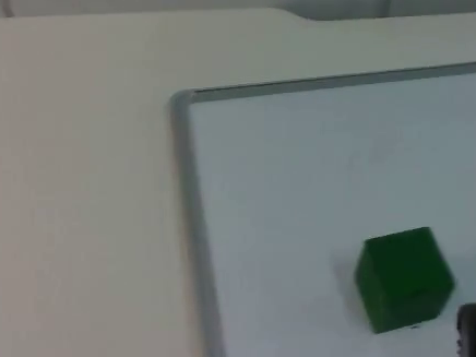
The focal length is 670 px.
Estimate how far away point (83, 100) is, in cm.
58.1
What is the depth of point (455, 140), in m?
0.601
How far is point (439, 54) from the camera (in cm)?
68.6
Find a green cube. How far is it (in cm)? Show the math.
Pixel: (405, 281)
Edge pixels: (390, 234), (417, 322)
Size in pixels = sqrt((417 - 390)^2 + (322 - 234)^2) = 92 px
Real size: about 6.5 cm
Distance from the camera = focal length * real size / size in pixels = 670 * 6.5 / 92 = 47.3 cm
